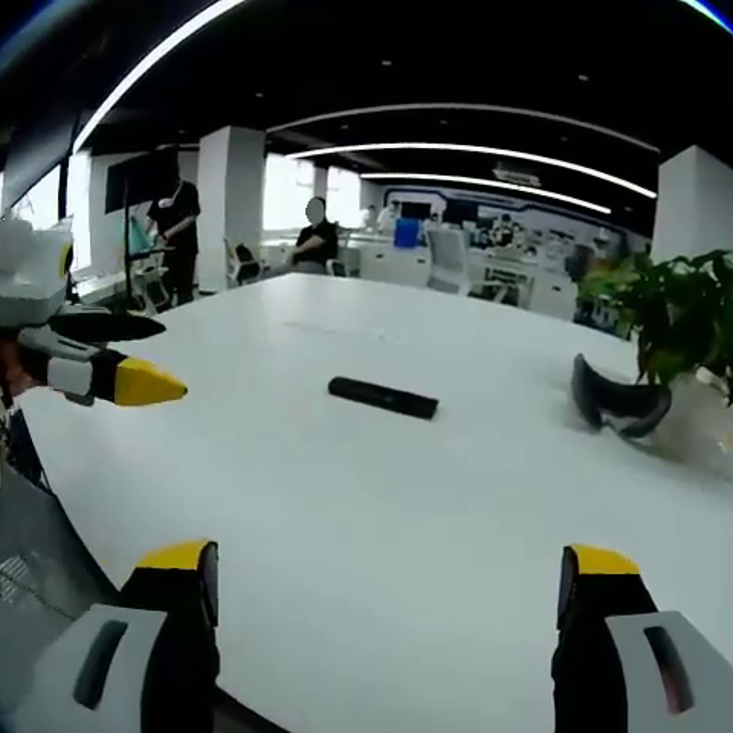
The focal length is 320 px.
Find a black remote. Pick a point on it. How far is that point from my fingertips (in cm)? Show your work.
Where the fingertips would meet: pixel (412, 524), depth ≈ 12.8 cm
Black remote: pixel (374, 396), depth ≈ 42.8 cm
Forward = object depth - fingertip depth = 42.8 - 12.8 = 30.0 cm
Right of the fingertips ≈ -2.6 cm
Down from the fingertips ≈ -5.1 cm
Straight-line distance = √(forward² + right² + down²) = √(30.0² + (-2.6)² + (-5.1)²) = 30.5 cm
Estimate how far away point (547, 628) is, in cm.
16.9
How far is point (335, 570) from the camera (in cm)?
21.7
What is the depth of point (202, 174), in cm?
299.1
